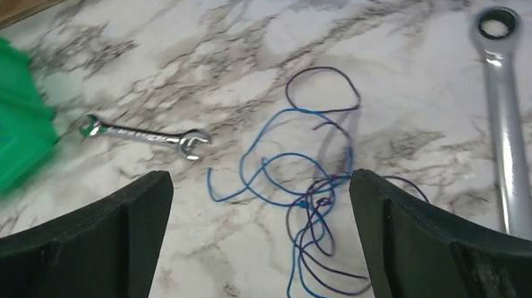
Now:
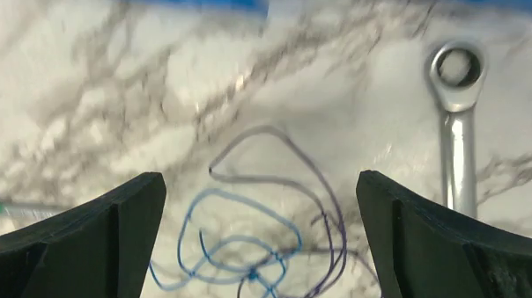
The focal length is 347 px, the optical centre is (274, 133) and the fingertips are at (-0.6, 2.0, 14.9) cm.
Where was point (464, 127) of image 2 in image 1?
[505, 72]
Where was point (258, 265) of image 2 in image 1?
[309, 191]
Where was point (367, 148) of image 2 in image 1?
[419, 91]
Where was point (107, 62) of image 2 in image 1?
[223, 24]
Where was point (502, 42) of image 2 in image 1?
out of view
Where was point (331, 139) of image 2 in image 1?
[388, 83]
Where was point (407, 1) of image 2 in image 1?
out of view
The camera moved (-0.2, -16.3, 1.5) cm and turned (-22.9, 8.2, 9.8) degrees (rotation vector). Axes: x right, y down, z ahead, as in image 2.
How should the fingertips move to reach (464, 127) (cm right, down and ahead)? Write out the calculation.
Match in image 1: (505, 72)
Lens distortion: small
Corrected for the turn = (505, 72) rotated by (22.9, -8.2, -9.8) degrees = (447, -119)
Disparity in y = -119 - 127 = -246 px
Pixels from centre = -119 - 133 = -252 px
Depth = (focal length × move down - pixels from centre × move ahead) / disparity = (347 × (-16.3) - (-252) × 1.5) / (-246) = (-5656.1 - (-378)) / (-246) = -5278.1 / (-246) = 21.5 cm
Right of the camera = (x - centre x) × depth / focal length = (464 - 274) × 21.5 / 347 = 11.8 cm
Down from the camera = (y - centre y) × depth / focal length = (127 - 133) × 21.5 / 347 = -0.4 cm
From the fingertips = (right, down, depth) - fingertips = (11.8, -0.4, 21.5) - (-0.6, 2.0, 14.9) = (12.4, -2.4, 6.6) cm
Between the fingers? no
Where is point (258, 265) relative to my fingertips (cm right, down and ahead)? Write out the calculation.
Match in image 1: (309, 191)
Lens distortion: small
Corrected for the turn = (309, 191) rotated by (22.9, -8.2, -9.8) degrees = (256, 48)
Disparity in y = 48 - 265 = -217 px
Pixels from centre = 48 - 133 = -85 px
Depth = (focal length × move down - pixels from centre × move ahead) / disparity = (347 × (-16.3) - (-85) × 1.5) / (-217) = (-5656.1 - (-127.5)) / (-217) = -5528.6 / (-217) = 25.5 cm
Right of the camera = (x - centre x) × depth / focal length = (258 - 274) × 25.5 / 347 = -1.2 cm
Down from the camera = (y - centre y) × depth / focal length = (265 - 133) × 25.5 / 347 = 9.7 cm
From the fingertips = (right, down, depth) - fingertips = (-1.2, 9.7, 25.5) - (-0.6, 2.0, 14.9) = (-0.6, 7.7, 10.6) cm
Between the fingers? no
